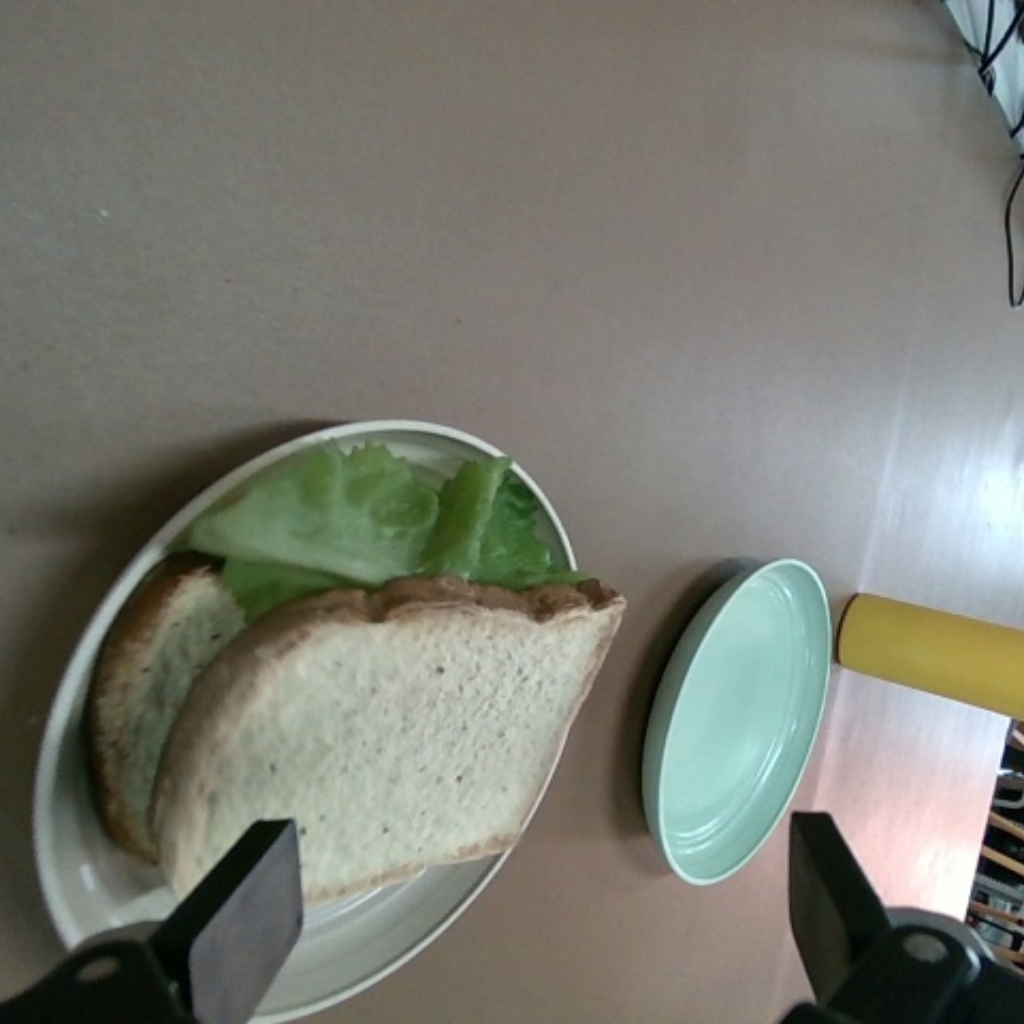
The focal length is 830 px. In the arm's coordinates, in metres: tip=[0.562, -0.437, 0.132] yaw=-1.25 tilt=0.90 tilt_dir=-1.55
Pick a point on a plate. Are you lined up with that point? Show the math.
Plate: pixel (69, 728)
Spot straight below the gripper: (297, 690)
Offset right in the picture ≈ -0.043 m
Offset up in the picture ≈ -0.007 m
Picture right, in the arm's axes = (cos(yaw), sin(yaw)) = (cos(-1.25), sin(-1.25)) = (0.315, -0.949)
Picture up, in the arm's axes = (-sin(yaw), cos(yaw)) = (0.949, 0.315)
Move = offset right · picture right + offset up · picture up = -0.043 · (0.315, -0.949) + (-0.007) · (0.949, 0.315) = (-0.020, 0.039) m
New position = tip + move = (0.562, -0.437) + (-0.020, 0.039) = (0.542, -0.398) m
Length of the move = √((-0.020)² + 0.039²) = 0.044 m
Lined up (within 0.02 m)? 0.044 ≥ 0.02, so no
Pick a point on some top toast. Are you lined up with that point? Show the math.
Top toast: pixel (372, 728)
Spot straight below the gripper: (297, 690)
Offset right in the picture ≈ 0.020 m
Offset up in the picture ≈ -0.020 m
Picture right, in the arm's axes = (cos(yaw), sin(yaw)) = (cos(-1.25), sin(-1.25)) = (0.315, -0.949)
Picture up, in the arm's axes = (-sin(yaw), cos(yaw)) = (0.949, 0.315)
Move = offset right · picture right + offset up · picture up = 0.020 · (0.315, -0.949) + (-0.020) · (0.949, 0.315) = (-0.013, -0.025) m
New position = tip + move = (0.562, -0.437) + (-0.013, -0.025) = (0.549, -0.462) m
Length of the move = √((-0.013)² + (-0.025)²) = 0.028 m
Lined up (within 0.02 m)? 0.028 ≥ 0.02, so no
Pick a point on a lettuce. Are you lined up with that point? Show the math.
Lettuce: pixel (372, 515)
Spot straight below the gripper: (297, 690)
Offset right in the picture ≈ 0.036 m
Offset up in the picture ≈ 0.039 m
Picture right, in the arm's axes = (cos(yaw), sin(yaw)) = (cos(-1.25), sin(-1.25)) = (0.315, -0.949)
Picture up, in the arm's axes = (-sin(yaw), cos(yaw)) = (0.949, 0.315)
Move = offset right · picture right + offset up · picture up = 0.036 · (0.315, -0.949) + 0.039 · (0.949, 0.315) = (0.048, -0.022) m
New position = tip + move = (0.562, -0.437) + (0.048, -0.022) = (0.610, -0.459) m
Length of the move = √(0.048² + (-0.022)²) = 0.053 m
Lined up (within 0.02 m)? 0.053 ≥ 0.02, so no
